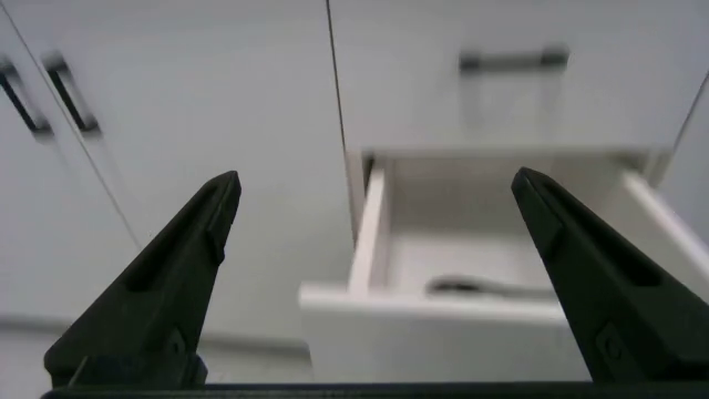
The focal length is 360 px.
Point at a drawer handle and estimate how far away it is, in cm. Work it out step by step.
Position in the image: (550, 60)
Endpoints: (458, 64), (567, 58)
Span in pixels = sqrt((567 - 458)**2 + (64 - 58)**2) = 109 px
True span ~ 10.7 cm
Depth = focal length * true span / span in pixels = 360 * 10.7 / 109 = 35.3 cm
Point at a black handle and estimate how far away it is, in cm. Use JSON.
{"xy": [58, 68], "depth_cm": 44.8}
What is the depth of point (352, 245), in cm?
54.1
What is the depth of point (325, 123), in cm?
44.2
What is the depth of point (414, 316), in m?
0.274
